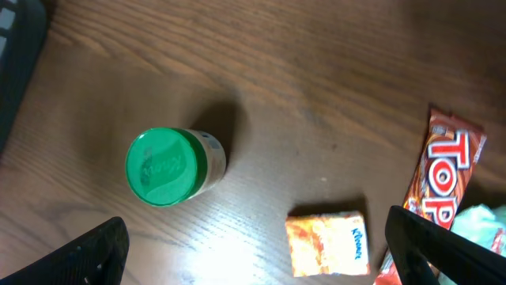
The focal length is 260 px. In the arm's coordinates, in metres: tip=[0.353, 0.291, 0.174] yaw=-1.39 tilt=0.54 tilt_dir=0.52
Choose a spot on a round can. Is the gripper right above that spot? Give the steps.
Round can: pixel (176, 161)
Spot straight below the gripper: (284, 186)
Error right in the picture ≈ -0.080 m
Error up in the picture ≈ 0.028 m
Picture right, in the arm's axes = (cos(yaw), sin(yaw)) = (cos(-1.39), sin(-1.39)) = (0.180, -0.984)
Picture up, in the arm's axes = (-sin(yaw), cos(yaw)) = (0.984, 0.180)
Move = error right × picture right + error up × picture up = -0.080 × (0.180, -0.984) + 0.028 × (0.984, 0.180) = (0.013, 0.084) m
Goal = tip + move = (0.353, 0.291) + (0.013, 0.084) = (0.366, 0.375) m
Distance to move = √(0.013² + 0.084²) = 0.085 m
Lined up (within 0.02 m)? 0.085 ≥ 0.02, so no
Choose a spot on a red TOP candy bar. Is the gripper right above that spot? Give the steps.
Red TOP candy bar: pixel (455, 138)
Spot straight below the gripper: (284, 186)
Error right in the picture ≈ 0.152 m
Error up in the picture ≈ 0.047 m
Picture right, in the arm's axes = (cos(yaw), sin(yaw)) = (cos(-1.39), sin(-1.39)) = (0.180, -0.984)
Picture up, in the arm's axes = (-sin(yaw), cos(yaw)) = (0.984, 0.180)
Move = error right × picture right + error up × picture up = 0.152 × (0.180, -0.984) + 0.047 × (0.984, 0.180) = (0.074, -0.141) m
Goal = tip + move = (0.353, 0.291) + (0.074, -0.141) = (0.427, 0.150) m
Distance to move = √(0.074² + (-0.141)²) = 0.159 m
Lined up (within 0.02 m)? 0.159 ≥ 0.02, so no
